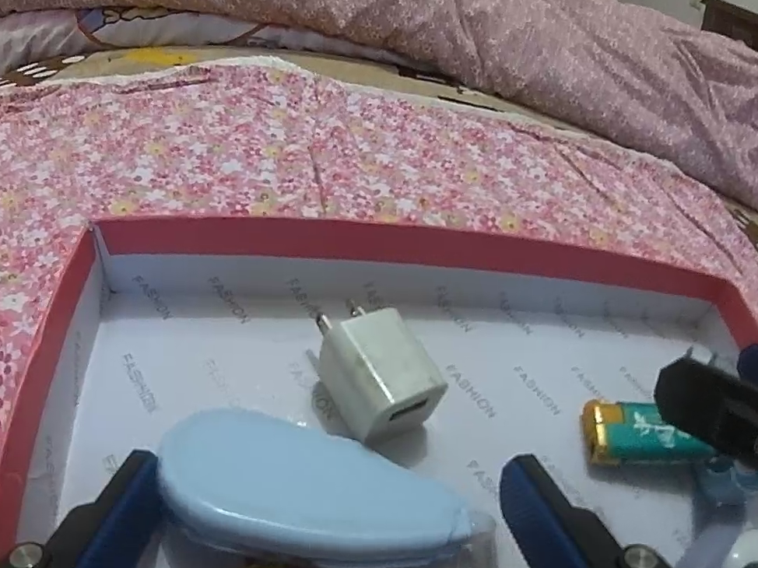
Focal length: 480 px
What's the 3D distance the light blue case near (312, 497) to the white charger near (380, 376)? Roughly is fine.
About 37 millimeters

From this photo, how wide is the white charger? Roughly is fine.
About 29 millimeters

Need to know the nearer one: the light blue case or the white charger.
The light blue case

